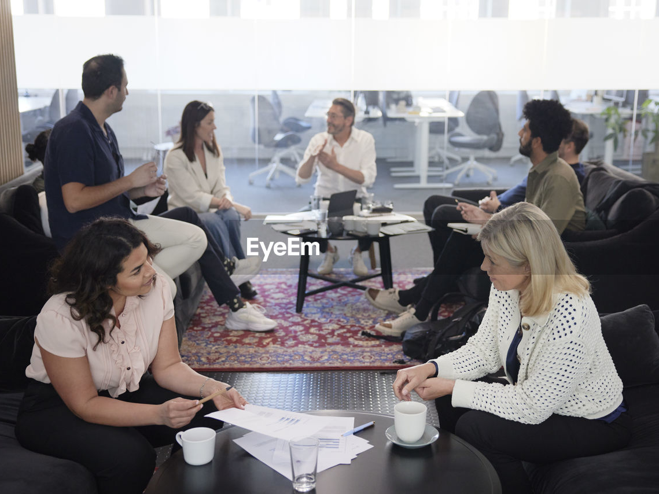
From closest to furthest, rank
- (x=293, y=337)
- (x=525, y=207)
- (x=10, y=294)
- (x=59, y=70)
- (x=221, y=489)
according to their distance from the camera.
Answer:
(x=221, y=489)
(x=525, y=207)
(x=10, y=294)
(x=293, y=337)
(x=59, y=70)

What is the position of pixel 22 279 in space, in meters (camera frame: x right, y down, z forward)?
(-1.39, 0.15, 3.31)

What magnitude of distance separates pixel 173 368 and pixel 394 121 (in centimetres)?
526

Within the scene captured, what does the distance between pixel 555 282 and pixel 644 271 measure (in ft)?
6.37

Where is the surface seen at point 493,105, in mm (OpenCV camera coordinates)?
(1597, -1380, 7051)

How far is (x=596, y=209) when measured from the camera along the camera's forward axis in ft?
13.7

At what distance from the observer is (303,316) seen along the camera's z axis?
434cm

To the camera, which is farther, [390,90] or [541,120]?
[390,90]

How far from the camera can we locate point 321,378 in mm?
3476

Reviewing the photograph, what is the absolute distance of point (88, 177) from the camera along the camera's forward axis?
10.4 feet

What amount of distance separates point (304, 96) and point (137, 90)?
1.56 metres

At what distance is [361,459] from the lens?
177 cm

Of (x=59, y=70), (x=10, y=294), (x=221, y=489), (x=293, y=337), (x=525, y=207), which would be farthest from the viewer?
(x=59, y=70)

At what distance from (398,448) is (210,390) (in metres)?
0.60

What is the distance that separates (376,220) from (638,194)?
143 centimetres

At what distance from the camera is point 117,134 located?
22.6 feet

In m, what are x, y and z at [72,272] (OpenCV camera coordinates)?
(-0.71, 0.07, 2.02)

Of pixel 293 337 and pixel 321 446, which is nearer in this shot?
pixel 321 446

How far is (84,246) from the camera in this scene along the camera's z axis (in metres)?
2.01

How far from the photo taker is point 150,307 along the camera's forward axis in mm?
2168

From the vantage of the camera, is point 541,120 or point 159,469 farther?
point 541,120

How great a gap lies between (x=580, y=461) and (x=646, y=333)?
0.62 meters

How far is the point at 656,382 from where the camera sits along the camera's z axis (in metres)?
2.33
